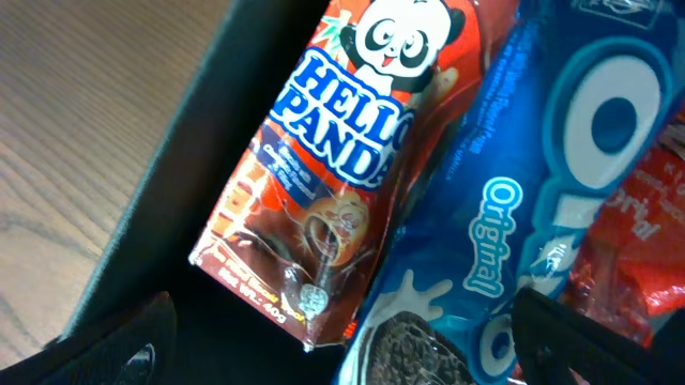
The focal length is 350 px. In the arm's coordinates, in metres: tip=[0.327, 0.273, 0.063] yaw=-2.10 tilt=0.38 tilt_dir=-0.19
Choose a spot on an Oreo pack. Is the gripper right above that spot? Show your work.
Oreo pack: pixel (579, 97)
Where the gripper would land: (347, 292)
Gap right in the picture ~ 0.055 m
Gap up in the picture ~ 0.056 m
Picture right, in the arm's axes = (cos(yaw), sin(yaw)) = (cos(-2.10), sin(-2.10)) = (-0.505, -0.863)
Picture up, in the arm's axes = (-sin(yaw), cos(yaw)) = (0.863, -0.505)
Move = gap right * picture right + gap up * picture up = 0.055 * (-0.505, -0.863) + 0.056 * (0.863, -0.505) = (0.021, -0.076) m
Goal = tip + move = (0.327, 0.273) + (0.021, -0.076) = (0.348, 0.197) m
Length of the move = sqrt(0.021**2 + (-0.076)**2) = 0.079 m
Lined up (within 0.02 m)? 0.079 >= 0.02, so no
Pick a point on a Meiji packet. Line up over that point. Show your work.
Meiji packet: pixel (396, 55)
Where the gripper would land: (347, 292)
Gap right in the picture ~ 0.015 m
Gap up in the picture ~ 0.074 m
Picture right, in the arm's axes = (cos(yaw), sin(yaw)) = (cos(-2.10), sin(-2.10)) = (-0.505, -0.863)
Picture up, in the arm's axes = (-sin(yaw), cos(yaw)) = (0.863, -0.505)
Move = gap right * picture right + gap up * picture up = 0.015 * (-0.505, -0.863) + 0.074 * (0.863, -0.505) = (0.056, -0.050) m
Goal = tip + move = (0.327, 0.273) + (0.056, -0.050) = (0.383, 0.223) m
Length of the move = sqrt(0.056**2 + (-0.050)**2) = 0.075 m
Lined up before the move (within 0.02 m)? 0.075 >= 0.02, so no
